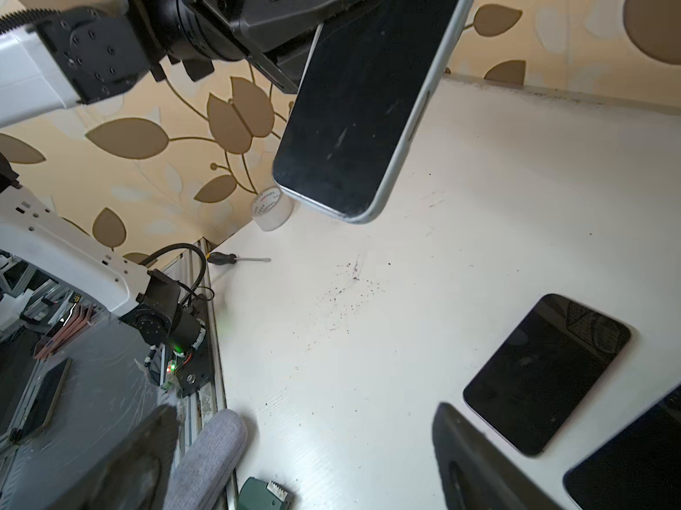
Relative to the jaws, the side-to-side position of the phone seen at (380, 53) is 4 centimeters to the right.
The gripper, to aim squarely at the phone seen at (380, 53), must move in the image up.
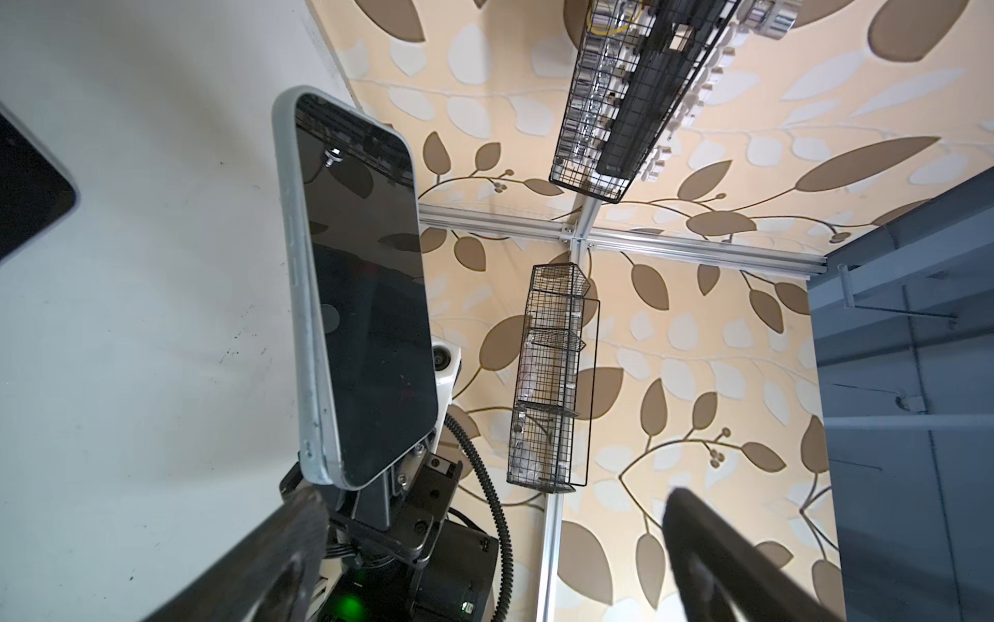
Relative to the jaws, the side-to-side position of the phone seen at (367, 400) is 6 centimeters to the left.
